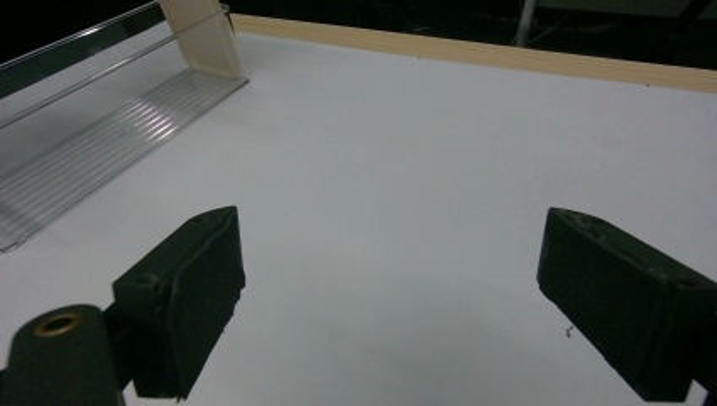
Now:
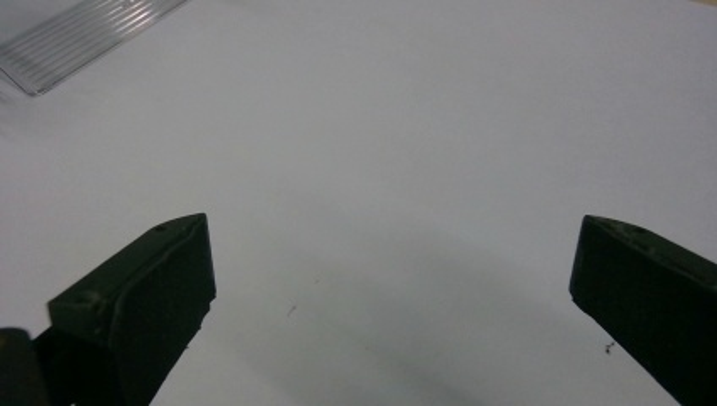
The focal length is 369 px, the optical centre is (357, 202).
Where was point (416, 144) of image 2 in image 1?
[470, 302]
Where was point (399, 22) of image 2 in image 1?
[421, 139]
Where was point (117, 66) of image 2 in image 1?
[106, 208]
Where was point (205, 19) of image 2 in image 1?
[206, 145]
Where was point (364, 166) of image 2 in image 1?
[408, 339]
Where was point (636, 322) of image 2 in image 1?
on the gripper
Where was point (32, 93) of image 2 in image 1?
[3, 249]
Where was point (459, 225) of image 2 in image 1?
out of view
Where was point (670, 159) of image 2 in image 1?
out of view
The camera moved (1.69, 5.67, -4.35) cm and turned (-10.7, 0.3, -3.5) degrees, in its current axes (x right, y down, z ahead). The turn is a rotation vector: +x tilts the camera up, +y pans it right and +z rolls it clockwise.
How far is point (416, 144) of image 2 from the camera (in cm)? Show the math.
Same point in image 1: (470, 302)
Lens distortion: small
Without the rotation = (470, 302) rotated by (10.7, -0.3, 3.5) degrees = (460, 237)
Shift in y = 237 − 144 = 93 px
Pixels from centre = 237 − 202 = 35 px
Depth = (focal length × move down − pixels from centre × move ahead) ÷ shift = (369 × 5.67 − 35 × (-4.35)) ÷ 93 = (2092.23 − (-152.25)) ÷ 93 = 2244.48 ÷ 93 = 24.1 cm
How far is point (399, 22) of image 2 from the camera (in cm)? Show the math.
Same point in image 1: (421, 139)
Lens distortion: small
Without the rotation = (421, 139) rotated by (10.7, -0.3, 3.5) degrees = (428, 69)
Shift in y = 69 − 22 = 47 px
Pixels from centre = 69 − 202 = -133 px
Depth = (focal length × move down − pixels from centre × move ahead) ÷ shift = (369 × 5.67 − (-133) × (-4.35)) ÷ 47 = (2092.23 − 578.55) ÷ 47 = 1513.68 ÷ 47 = 32.2 cm
